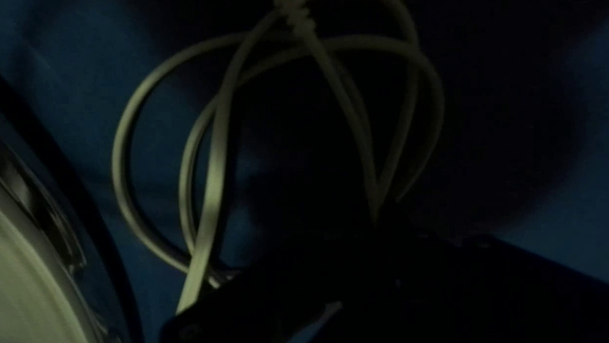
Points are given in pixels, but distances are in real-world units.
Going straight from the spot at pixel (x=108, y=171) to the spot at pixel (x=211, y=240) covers six centimetres.
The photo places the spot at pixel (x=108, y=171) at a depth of sixteen centimetres.
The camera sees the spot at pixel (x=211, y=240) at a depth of sixteen centimetres.
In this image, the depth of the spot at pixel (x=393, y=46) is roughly thirteen centimetres.
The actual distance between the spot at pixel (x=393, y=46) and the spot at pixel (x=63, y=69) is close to twelve centimetres.
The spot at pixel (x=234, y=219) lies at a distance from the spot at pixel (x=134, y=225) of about five centimetres.
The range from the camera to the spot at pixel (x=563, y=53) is fourteen centimetres.
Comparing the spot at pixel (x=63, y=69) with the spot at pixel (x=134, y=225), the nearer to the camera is the spot at pixel (x=63, y=69).
